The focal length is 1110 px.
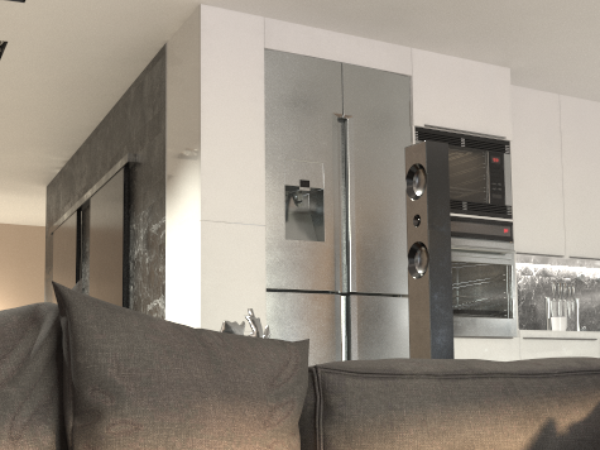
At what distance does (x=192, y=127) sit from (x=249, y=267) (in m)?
0.72

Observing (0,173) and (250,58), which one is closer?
(250,58)

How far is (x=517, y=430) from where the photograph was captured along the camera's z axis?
209 cm

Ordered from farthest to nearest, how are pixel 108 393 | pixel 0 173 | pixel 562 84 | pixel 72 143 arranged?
pixel 0 173 > pixel 72 143 > pixel 562 84 > pixel 108 393

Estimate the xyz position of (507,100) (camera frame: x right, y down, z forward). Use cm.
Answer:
(118, -71, 626)

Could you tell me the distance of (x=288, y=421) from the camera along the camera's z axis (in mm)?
1826

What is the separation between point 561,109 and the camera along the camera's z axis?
6.81 meters

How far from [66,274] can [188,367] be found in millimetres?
6775

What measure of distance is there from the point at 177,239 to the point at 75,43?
1220mm

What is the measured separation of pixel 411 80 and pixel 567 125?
138cm

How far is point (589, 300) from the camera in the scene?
23.5 feet

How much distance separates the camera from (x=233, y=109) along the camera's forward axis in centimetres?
539

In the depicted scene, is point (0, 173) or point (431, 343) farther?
point (0, 173)

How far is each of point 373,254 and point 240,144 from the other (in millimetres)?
881

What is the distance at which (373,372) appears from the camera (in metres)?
2.10

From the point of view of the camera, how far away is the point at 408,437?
2035 mm

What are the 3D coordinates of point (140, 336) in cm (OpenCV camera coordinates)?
(-24, 17, 173)

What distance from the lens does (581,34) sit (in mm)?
5718

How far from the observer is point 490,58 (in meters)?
6.14

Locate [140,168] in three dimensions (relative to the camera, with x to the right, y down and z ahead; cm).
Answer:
(-87, -31, 639)

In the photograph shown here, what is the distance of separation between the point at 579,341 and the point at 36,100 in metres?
3.59

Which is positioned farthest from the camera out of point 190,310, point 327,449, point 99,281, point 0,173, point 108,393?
point 0,173
